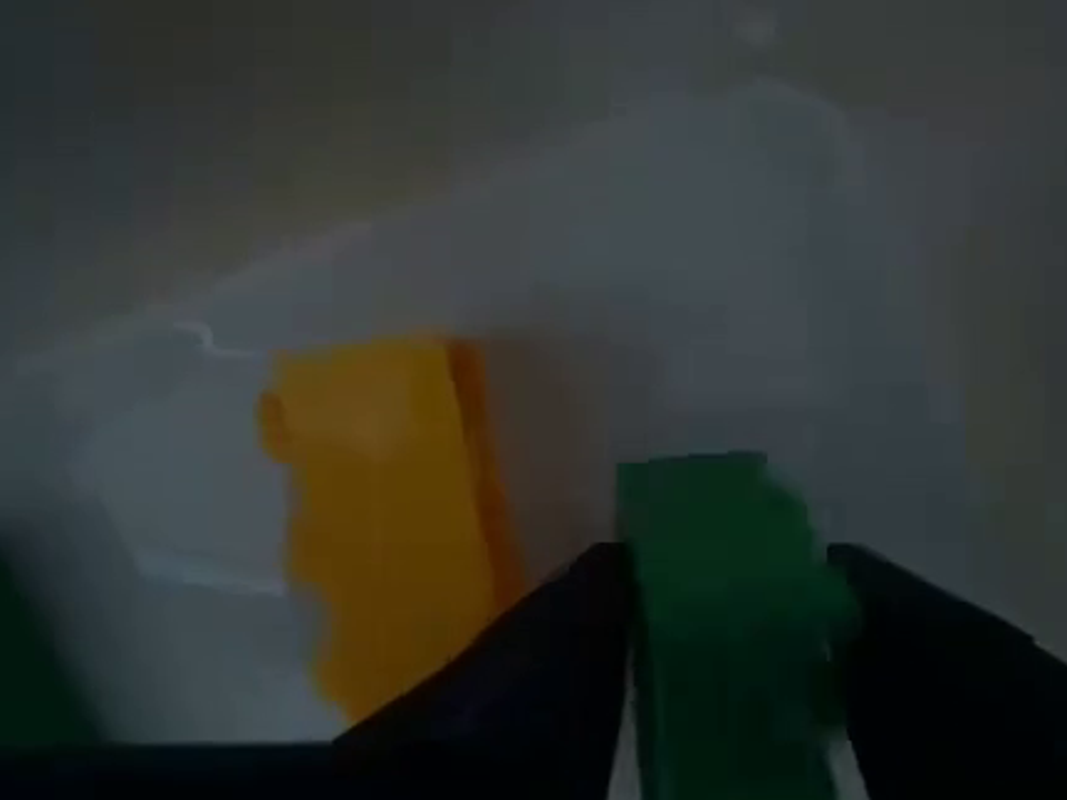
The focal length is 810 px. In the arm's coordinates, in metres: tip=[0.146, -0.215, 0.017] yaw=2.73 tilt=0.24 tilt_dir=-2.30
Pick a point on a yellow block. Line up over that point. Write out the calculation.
Yellow block: pixel (382, 513)
Going straight down, the gripper lands at: (734, 574)
Offset right in the image ≈ -0.046 m
Offset up in the image ≈ 0.010 m
Image right, in the arm's axes = (cos(yaw), sin(yaw)) = (cos(2.73), sin(2.73)) = (-0.916, 0.400)
Image up, in the arm's axes = (-sin(yaw), cos(yaw)) = (-0.400, -0.916)
Move = offset right × image right + offset up × image up = -0.046 × (-0.916, 0.400) + 0.010 × (-0.400, -0.916) = (0.038, -0.028) m
Target = tip + move = (0.146, -0.215) + (0.038, -0.028) = (0.184, -0.243) m
Length of the move = √(0.038² + (-0.028)²) = 0.047 m
Lined up to begin with (within 0.02 m)? 0.047 ≥ 0.02, so no
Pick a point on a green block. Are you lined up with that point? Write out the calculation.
Green block: pixel (724, 642)
Going straight down, the gripper lands at: (734, 574)
Offset right in the image ≈ -0.005 m
Offset up in the image ≈ 0.000 m
Image right, in the arm's axes = (cos(yaw), sin(yaw)) = (cos(2.73), sin(2.73)) = (-0.916, 0.400)
Image up, in the arm's axes = (-sin(yaw), cos(yaw)) = (-0.400, -0.916)
Move = offset right × image right + offset up × image up = -0.005 × (-0.916, 0.400) + 0.000 × (-0.400, -0.916) = (0.005, -0.002) m
Target = tip + move = (0.146, -0.215) + (0.005, -0.002) = (0.151, -0.217) m
Length of the move = √(0.005² + (-0.002)²) = 0.005 m
Lined up (within 0.02 m)? 0.005 < 0.02, so yes
